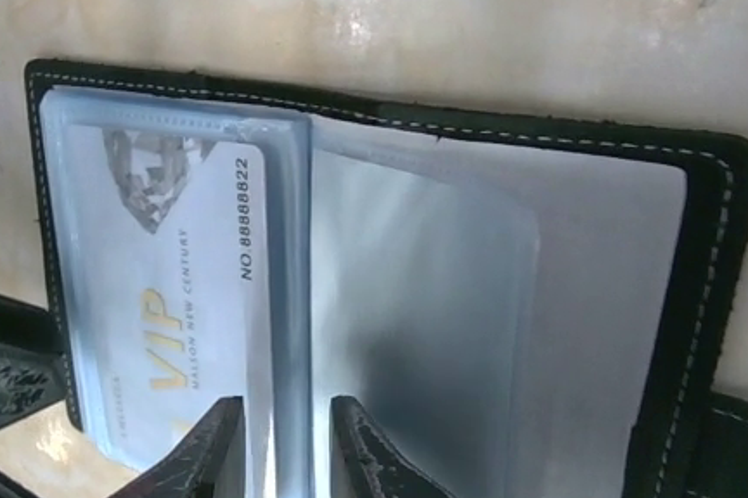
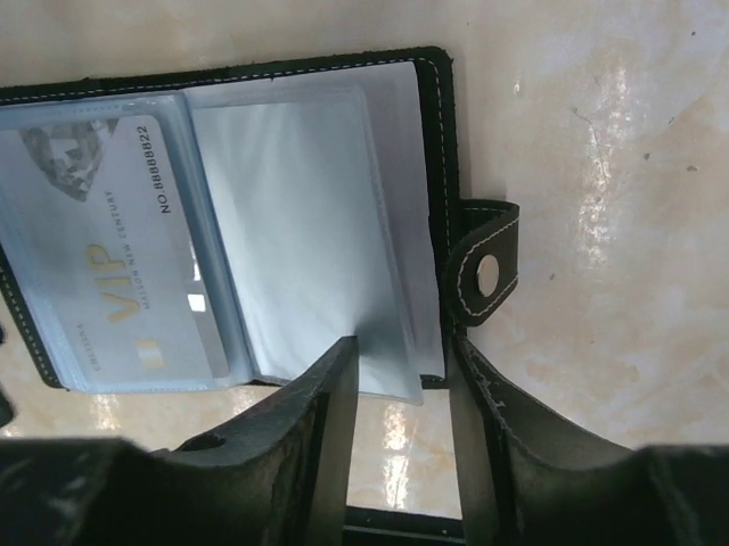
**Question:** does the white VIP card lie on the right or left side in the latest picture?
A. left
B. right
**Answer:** A

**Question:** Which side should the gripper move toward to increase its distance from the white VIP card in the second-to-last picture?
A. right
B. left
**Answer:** A

